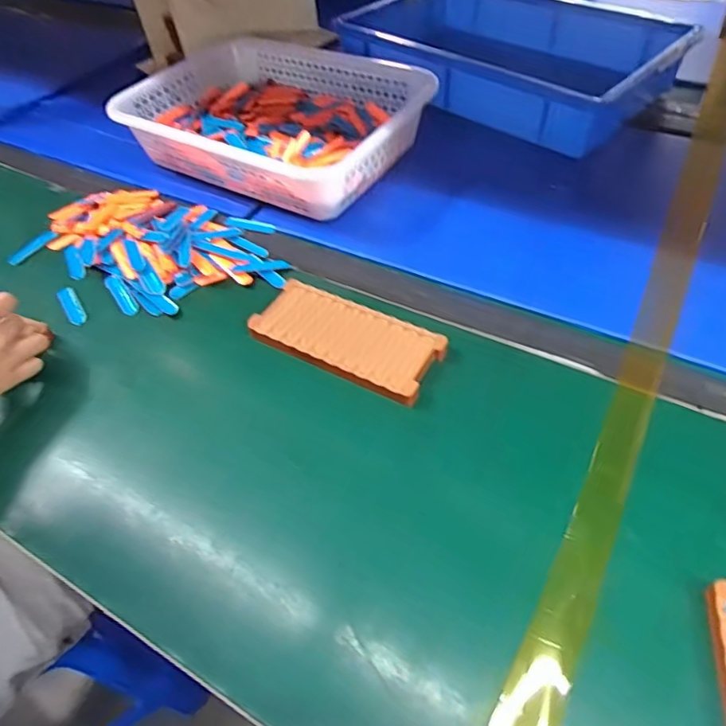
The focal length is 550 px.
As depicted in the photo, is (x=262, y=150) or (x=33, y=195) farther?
(x=33, y=195)

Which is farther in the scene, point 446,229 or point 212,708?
point 212,708

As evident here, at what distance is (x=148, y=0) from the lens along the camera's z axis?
822 mm

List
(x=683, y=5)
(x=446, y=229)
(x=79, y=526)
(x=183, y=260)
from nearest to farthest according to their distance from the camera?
1. (x=79, y=526)
2. (x=183, y=260)
3. (x=446, y=229)
4. (x=683, y=5)

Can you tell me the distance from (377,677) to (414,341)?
26.6cm

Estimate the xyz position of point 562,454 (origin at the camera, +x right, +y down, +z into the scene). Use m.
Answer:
(0.151, 0.069, 0.418)

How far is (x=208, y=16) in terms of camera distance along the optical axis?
2.696 feet

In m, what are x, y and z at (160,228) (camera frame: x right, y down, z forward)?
(-0.216, -0.144, 0.589)

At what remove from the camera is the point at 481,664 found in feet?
1.13

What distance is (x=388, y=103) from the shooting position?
2.377 ft

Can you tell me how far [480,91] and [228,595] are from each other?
657 millimetres

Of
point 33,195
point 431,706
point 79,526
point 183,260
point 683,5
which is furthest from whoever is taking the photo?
point 683,5

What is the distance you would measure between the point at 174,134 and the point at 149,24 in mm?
351

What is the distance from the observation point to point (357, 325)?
51.0cm

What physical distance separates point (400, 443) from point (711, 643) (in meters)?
0.24

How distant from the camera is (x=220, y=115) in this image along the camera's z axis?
2.458 ft

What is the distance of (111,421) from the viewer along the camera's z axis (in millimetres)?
476

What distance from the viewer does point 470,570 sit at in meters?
0.38

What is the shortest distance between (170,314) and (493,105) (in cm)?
48.4

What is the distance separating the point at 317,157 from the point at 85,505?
474 millimetres

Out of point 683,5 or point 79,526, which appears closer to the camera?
point 79,526

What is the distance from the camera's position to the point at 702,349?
0.48m

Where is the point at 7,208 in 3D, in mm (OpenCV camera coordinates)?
(-473, -205, 736)
